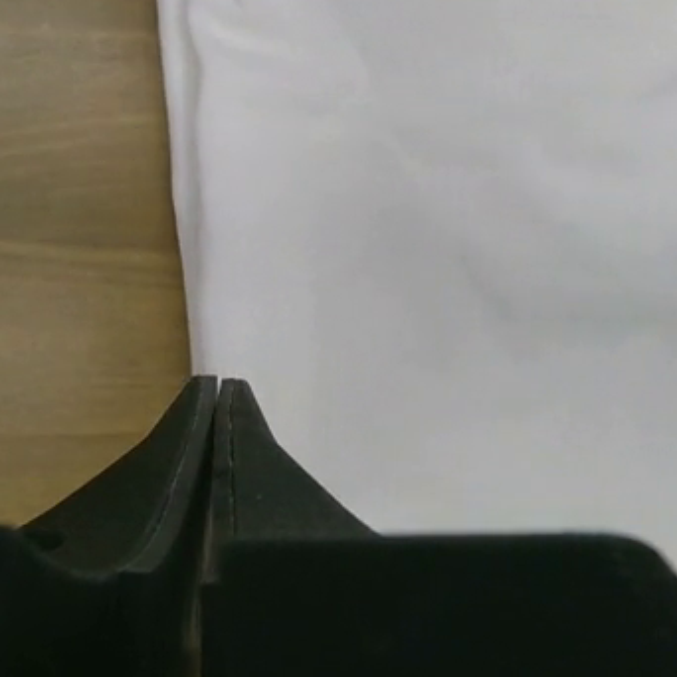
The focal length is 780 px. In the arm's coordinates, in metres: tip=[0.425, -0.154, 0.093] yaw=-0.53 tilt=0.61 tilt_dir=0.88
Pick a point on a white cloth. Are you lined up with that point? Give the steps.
White cloth: at (525, 78)
Spot straight below the gripper: (199, 293)
Error right in the picture: about 0.090 m
Error up in the picture: about 0.058 m
Picture right, in the arm's axes = (cos(yaw), sin(yaw)) = (cos(-0.53), sin(-0.53)) = (0.863, -0.506)
Picture up, in the arm's axes = (-sin(yaw), cos(yaw)) = (0.506, 0.863)
Move = error right * picture right + error up * picture up = 0.090 * (0.863, -0.506) + 0.058 * (0.506, 0.863) = (0.107, 0.005) m
Goal = tip + move = (0.425, -0.154) + (0.107, 0.005) = (0.532, -0.149) m
Length of the move = sqrt(0.107^2 + 0.005^2) = 0.107 m
Lined up (within 0.02 m)? 0.107 >= 0.02, so no
